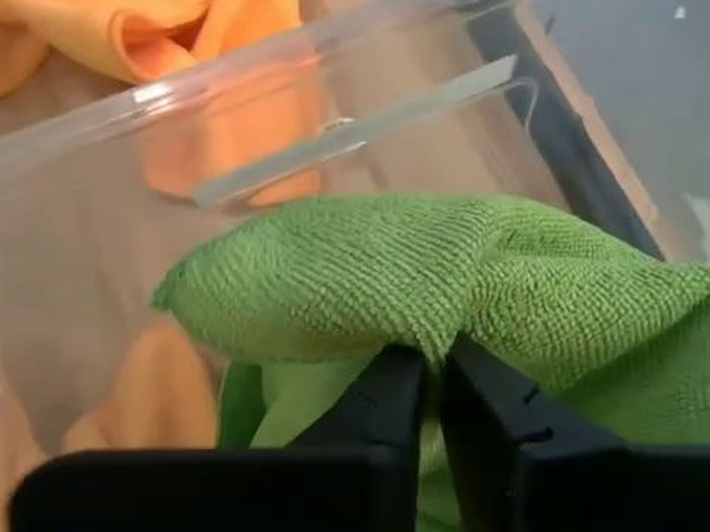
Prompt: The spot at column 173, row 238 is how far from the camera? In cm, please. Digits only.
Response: 26.9

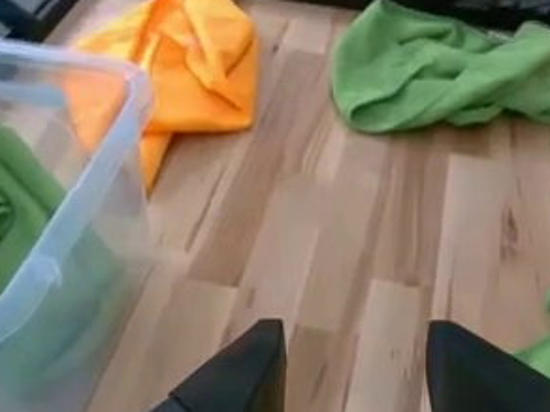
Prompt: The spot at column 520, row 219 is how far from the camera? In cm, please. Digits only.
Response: 46.0

